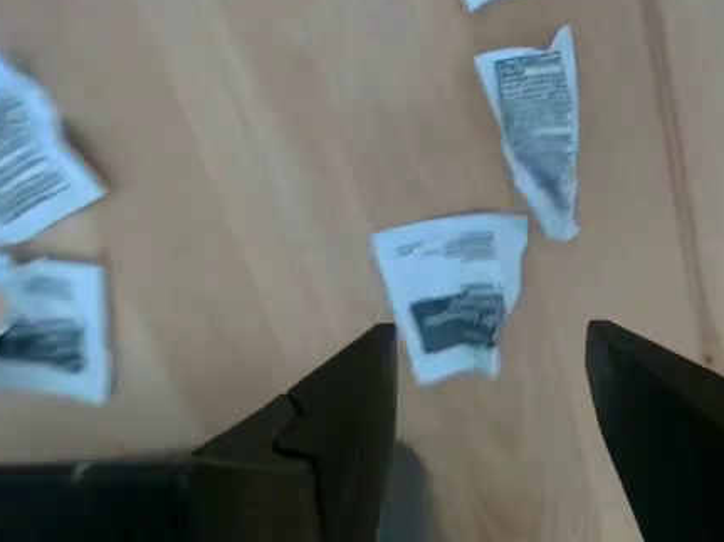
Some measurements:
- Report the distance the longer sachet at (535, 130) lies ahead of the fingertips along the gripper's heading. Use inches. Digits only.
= 2.6
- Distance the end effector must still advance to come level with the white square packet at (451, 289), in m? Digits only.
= 0.069
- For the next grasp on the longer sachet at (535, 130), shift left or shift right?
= right
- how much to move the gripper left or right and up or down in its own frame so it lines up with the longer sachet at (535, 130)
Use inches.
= 0.7 right / 1.3 up
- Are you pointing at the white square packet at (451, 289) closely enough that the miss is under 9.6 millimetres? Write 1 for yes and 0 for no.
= 0
